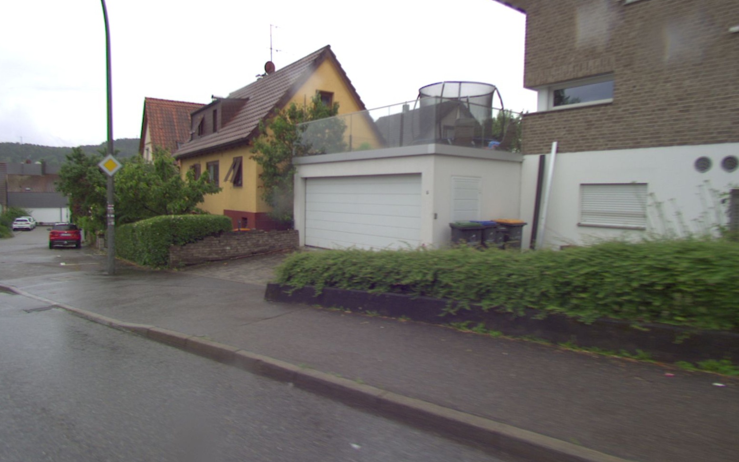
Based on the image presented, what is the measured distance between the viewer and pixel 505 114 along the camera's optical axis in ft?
43.8

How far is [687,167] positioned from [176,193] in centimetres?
1396

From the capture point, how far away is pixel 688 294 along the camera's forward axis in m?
4.48

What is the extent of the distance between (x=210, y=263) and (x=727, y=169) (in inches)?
473

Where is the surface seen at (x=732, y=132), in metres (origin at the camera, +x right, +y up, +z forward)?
(6.80, 1.80, 9.17)

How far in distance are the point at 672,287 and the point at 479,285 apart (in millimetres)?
1942

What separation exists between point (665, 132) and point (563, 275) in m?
6.72

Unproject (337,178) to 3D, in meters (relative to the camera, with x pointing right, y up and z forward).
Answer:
(-0.93, 1.46, 13.55)

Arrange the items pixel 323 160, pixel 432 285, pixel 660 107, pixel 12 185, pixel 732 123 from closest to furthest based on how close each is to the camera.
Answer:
1. pixel 432 285
2. pixel 732 123
3. pixel 660 107
4. pixel 323 160
5. pixel 12 185

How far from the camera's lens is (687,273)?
4.49m

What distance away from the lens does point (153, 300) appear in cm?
1243

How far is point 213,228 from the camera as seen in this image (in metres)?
13.3

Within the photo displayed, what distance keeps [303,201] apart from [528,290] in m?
10.4

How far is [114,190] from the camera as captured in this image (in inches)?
676

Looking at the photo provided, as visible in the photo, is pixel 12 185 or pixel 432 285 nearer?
pixel 432 285

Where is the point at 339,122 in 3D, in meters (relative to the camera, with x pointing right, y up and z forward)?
(-1.03, 3.52, 15.72)

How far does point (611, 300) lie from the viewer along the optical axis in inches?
194

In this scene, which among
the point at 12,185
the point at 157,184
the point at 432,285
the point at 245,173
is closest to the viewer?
the point at 432,285

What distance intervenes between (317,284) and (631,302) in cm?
431

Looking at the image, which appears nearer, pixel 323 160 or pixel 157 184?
pixel 323 160

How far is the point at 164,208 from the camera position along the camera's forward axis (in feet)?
51.5

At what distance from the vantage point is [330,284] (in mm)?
7392

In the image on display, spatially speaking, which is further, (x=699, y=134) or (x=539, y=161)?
(x=539, y=161)
